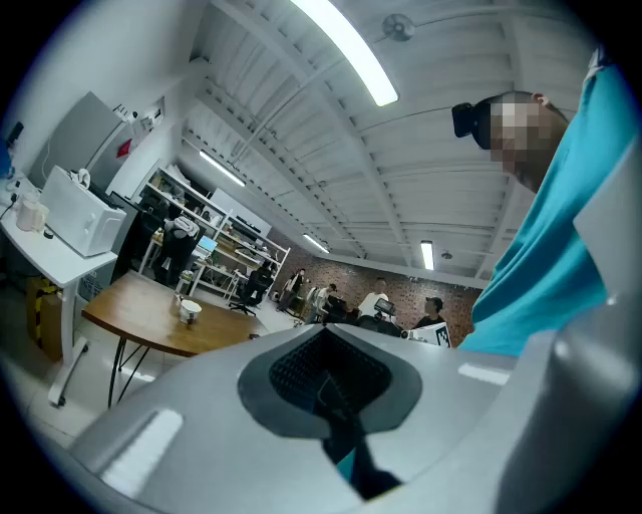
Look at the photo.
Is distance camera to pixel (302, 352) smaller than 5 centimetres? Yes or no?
No.
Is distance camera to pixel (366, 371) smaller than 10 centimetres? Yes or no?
Yes.
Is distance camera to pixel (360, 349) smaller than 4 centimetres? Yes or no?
No.
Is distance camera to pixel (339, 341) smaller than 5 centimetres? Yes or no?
No.
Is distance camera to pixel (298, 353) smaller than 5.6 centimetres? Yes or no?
No.
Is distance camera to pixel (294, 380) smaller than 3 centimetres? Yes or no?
No.
